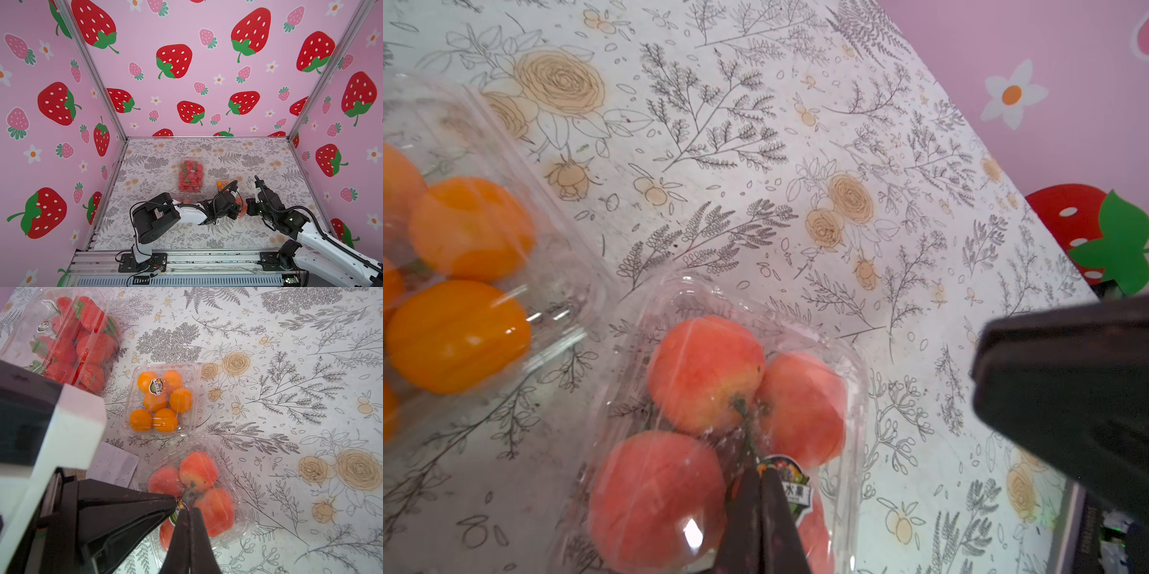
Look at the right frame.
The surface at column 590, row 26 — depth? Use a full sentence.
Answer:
The distance between the lens and the surface at column 590, row 26 is 18.3 centimetres.
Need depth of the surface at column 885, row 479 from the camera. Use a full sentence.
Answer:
The estimated depth of the surface at column 885, row 479 from the camera is 16.3 centimetres.
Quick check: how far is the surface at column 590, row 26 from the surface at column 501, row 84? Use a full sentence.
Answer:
Measured point to point, the surface at column 590, row 26 and the surface at column 501, row 84 are 6.4 centimetres apart.
